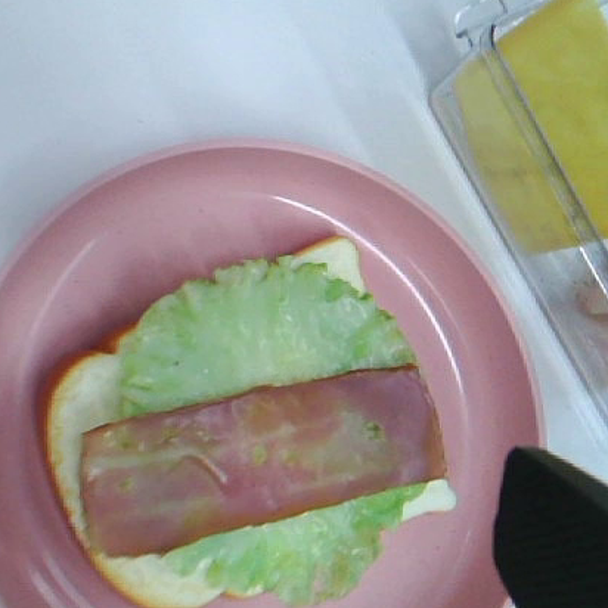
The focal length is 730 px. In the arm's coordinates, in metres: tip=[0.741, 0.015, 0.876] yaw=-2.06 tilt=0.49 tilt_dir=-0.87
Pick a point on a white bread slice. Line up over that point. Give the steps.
White bread slice: at (84, 396)
Spot straight below the gripper: (125, 443)
Offset right in the picture ≈ -0.013 m
Offset up in the picture ≈ 0.014 m
Picture right, in the arm's axes = (cos(yaw), sin(yaw)) = (cos(-2.06), sin(-2.06)) = (-0.470, -0.883)
Picture up, in the arm's axes = (-sin(yaw), cos(yaw)) = (0.883, -0.470)
Move = offset right × picture right + offset up × picture up = -0.013 × (-0.470, -0.883) + 0.014 × (0.883, -0.470) = (0.018, 0.005) m
Target = tip + move = (0.741, 0.015) + (0.018, 0.005) = (0.759, 0.020) m
Length of the move = √(0.018² + 0.005²) = 0.019 m
Lined up before moving (within 0.02 m)? 0.019 < 0.02, so yes
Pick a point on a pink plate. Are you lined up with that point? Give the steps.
Pink plate: at (180, 213)
Spot straight below the gripper: (125, 443)
Offset right in the picture ≈ 0.021 m
Offset up in the picture ≈ 0.082 m
Picture right, in the arm's axes = (cos(yaw), sin(yaw)) = (cos(-2.06), sin(-2.06)) = (-0.470, -0.883)
Picture up, in the arm's axes = (-sin(yaw), cos(yaw)) = (0.883, -0.470)
Move = offset right × picture right + offset up × picture up = 0.021 × (-0.470, -0.883) + 0.082 × (0.883, -0.470) = (0.063, -0.057) m
Target = tip + move = (0.741, 0.015) + (0.063, -0.057) = (0.804, -0.042) m
Length of the move = √(0.063² + (-0.057)²) = 0.085 m
Lined up (within 0.02 m)? 0.085 ≥ 0.02, so no
